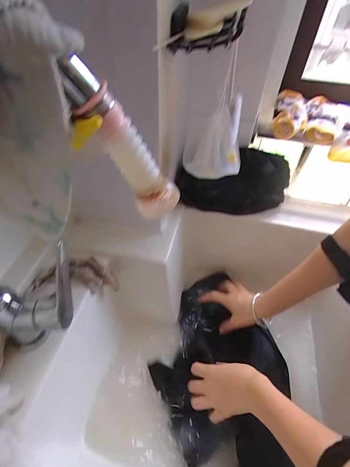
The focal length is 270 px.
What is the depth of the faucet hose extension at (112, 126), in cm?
20.5
